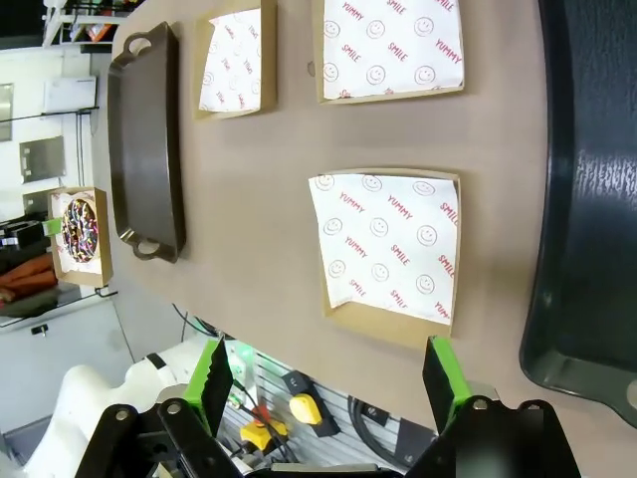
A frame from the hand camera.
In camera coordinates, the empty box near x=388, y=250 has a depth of 322 millimeters.
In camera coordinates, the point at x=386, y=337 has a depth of 313 millimeters.
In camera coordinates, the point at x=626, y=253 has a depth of 188 millimeters.
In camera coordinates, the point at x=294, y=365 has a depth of 451 millimeters.
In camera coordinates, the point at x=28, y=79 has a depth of 2631 millimeters.
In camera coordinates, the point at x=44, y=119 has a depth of 2882 millimeters.
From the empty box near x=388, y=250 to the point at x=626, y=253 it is 204 millimeters.
